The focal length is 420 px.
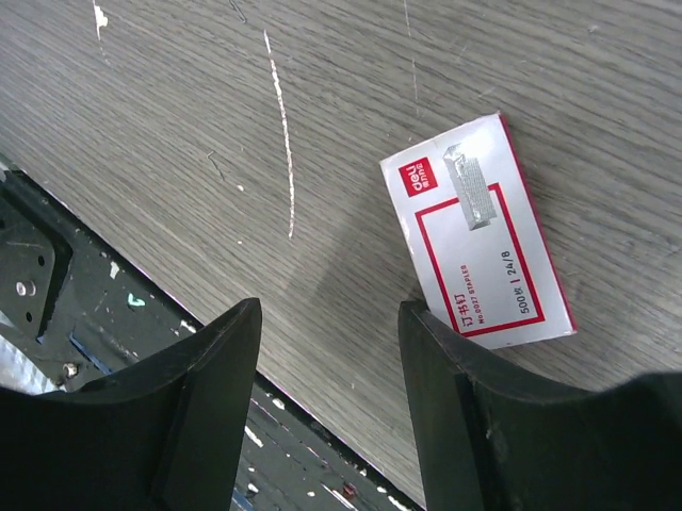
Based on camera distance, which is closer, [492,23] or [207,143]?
[492,23]

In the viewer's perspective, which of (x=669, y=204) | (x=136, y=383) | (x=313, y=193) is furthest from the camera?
(x=313, y=193)

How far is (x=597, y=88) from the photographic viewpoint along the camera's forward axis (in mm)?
117

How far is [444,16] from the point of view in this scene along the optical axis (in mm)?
131

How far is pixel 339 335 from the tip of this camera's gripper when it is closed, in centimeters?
2.1

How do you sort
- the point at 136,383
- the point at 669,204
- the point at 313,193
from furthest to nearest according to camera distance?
the point at 313,193 → the point at 669,204 → the point at 136,383

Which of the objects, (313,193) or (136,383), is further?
(313,193)

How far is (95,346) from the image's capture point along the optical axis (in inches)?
9.20

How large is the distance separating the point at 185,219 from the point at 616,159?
16.7 centimetres

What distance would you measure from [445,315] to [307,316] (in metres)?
0.060

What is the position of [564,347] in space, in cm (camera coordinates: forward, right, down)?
(13.1, 7.2, 2.7)

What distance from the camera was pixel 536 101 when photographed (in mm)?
124

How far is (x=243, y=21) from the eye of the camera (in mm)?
163

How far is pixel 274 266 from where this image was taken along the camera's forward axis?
0.175m

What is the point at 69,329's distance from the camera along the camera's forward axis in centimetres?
24.0

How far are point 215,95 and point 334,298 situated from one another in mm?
98

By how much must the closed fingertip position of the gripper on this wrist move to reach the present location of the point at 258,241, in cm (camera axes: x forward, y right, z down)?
(2.7, -3.0, -2.6)

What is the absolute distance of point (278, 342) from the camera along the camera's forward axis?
0.180 m

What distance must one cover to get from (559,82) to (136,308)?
0.682 ft

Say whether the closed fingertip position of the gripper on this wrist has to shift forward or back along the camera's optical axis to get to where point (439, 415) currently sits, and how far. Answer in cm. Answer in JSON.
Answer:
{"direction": "back", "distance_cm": 5.4}

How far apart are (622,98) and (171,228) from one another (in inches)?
7.09

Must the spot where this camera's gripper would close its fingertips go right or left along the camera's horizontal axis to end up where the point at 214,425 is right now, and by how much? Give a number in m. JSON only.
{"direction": "left", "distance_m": 0.025}

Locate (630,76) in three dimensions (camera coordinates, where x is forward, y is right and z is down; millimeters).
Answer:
(113, 80, -50)

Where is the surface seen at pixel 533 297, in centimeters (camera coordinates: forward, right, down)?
(12.2, 5.8, 1.1)

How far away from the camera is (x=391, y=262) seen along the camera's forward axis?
152 millimetres

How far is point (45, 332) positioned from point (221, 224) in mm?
153
